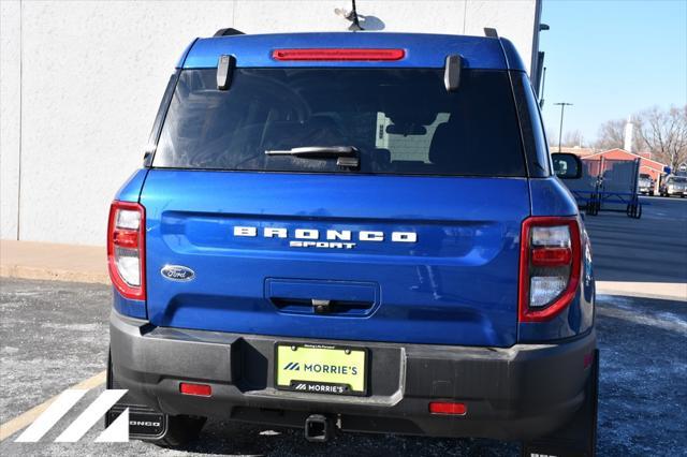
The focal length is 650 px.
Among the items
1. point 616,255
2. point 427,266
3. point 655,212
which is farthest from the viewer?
point 655,212

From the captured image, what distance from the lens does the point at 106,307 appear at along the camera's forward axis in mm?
6984

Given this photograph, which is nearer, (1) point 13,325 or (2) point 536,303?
(2) point 536,303

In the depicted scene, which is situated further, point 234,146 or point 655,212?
point 655,212

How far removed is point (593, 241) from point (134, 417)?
15.2 metres

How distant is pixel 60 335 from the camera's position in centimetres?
582

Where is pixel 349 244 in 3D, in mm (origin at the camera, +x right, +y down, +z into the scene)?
(23, 60, 2514)

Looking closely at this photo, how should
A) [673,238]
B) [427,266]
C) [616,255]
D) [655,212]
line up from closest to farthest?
[427,266] → [616,255] → [673,238] → [655,212]

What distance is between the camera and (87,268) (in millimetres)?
8383

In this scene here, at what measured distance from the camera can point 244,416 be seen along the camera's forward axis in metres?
2.68

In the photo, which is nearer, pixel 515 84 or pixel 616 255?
pixel 515 84

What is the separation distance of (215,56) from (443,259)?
1.37 m

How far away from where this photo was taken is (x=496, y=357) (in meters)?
2.42

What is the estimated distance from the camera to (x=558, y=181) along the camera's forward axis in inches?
107

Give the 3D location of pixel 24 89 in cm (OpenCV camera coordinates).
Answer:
(-502, -219, 1024)

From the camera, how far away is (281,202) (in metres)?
2.56

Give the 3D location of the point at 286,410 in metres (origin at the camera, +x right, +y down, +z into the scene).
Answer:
(-0.23, 0.73, 2.62)

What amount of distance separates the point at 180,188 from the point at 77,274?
620cm

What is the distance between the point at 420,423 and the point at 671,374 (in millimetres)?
3679

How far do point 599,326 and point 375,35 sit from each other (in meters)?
5.14

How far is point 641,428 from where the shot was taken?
409cm

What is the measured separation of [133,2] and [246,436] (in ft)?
26.5

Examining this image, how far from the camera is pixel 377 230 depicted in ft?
8.18
